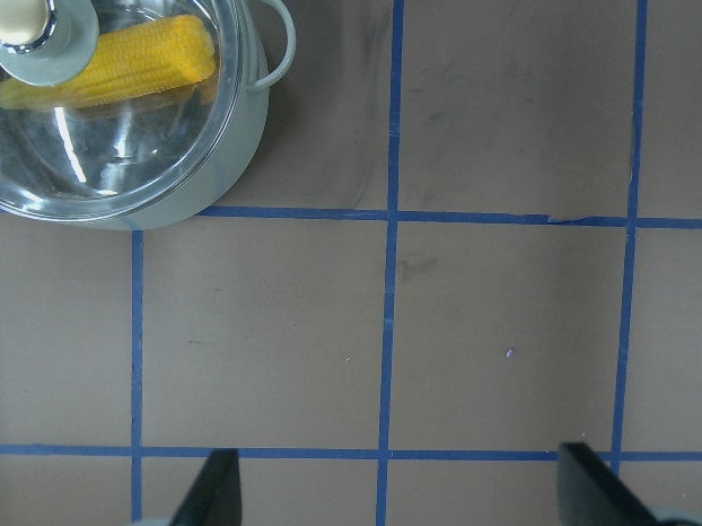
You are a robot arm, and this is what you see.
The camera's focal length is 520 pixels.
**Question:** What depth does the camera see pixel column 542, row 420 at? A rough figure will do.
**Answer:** 52 centimetres

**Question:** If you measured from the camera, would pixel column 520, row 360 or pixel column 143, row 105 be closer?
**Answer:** pixel column 143, row 105

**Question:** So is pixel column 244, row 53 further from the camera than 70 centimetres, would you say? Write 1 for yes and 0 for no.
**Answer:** 0

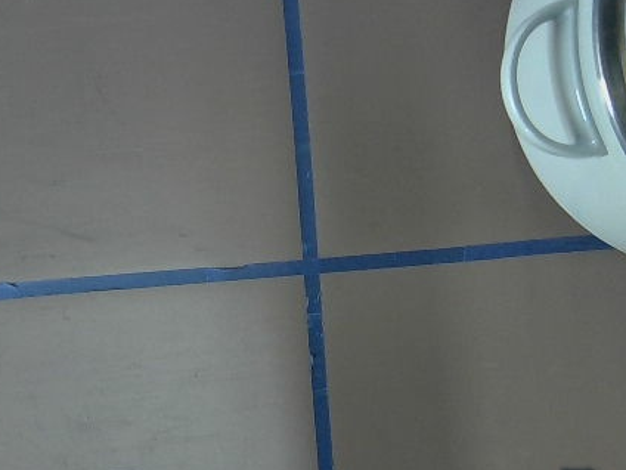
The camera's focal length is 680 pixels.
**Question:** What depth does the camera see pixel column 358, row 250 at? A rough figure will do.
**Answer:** 43 centimetres

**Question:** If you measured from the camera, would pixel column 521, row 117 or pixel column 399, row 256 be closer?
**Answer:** pixel column 521, row 117

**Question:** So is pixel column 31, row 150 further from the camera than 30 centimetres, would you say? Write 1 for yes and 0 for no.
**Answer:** 1

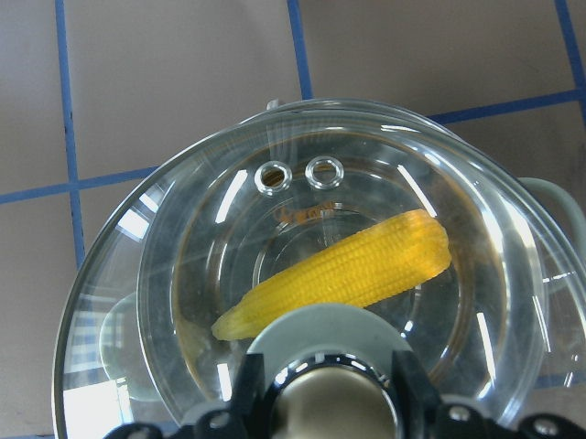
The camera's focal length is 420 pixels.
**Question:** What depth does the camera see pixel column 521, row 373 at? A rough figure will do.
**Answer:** 23 centimetres

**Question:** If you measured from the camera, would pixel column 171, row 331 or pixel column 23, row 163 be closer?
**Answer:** pixel column 171, row 331

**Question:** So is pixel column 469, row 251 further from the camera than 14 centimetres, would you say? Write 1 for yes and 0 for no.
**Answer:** 1

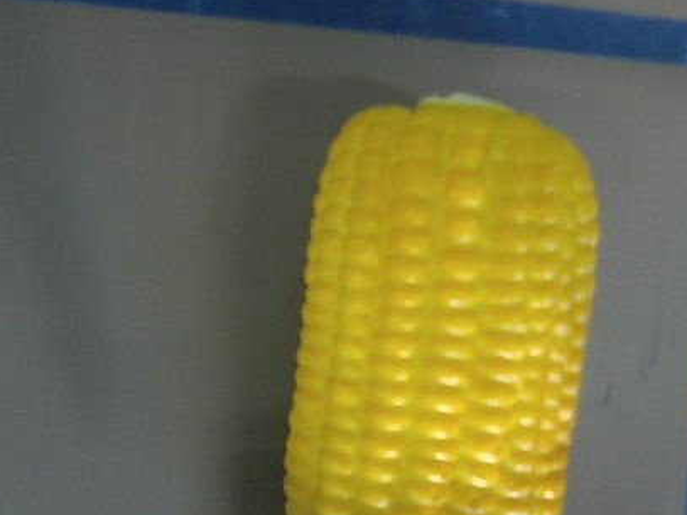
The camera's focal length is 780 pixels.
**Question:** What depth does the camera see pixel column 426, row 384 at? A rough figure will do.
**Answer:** 12 centimetres

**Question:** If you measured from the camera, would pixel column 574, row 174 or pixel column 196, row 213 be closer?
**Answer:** pixel column 574, row 174

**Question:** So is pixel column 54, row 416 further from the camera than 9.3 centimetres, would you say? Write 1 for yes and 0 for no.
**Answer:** 1

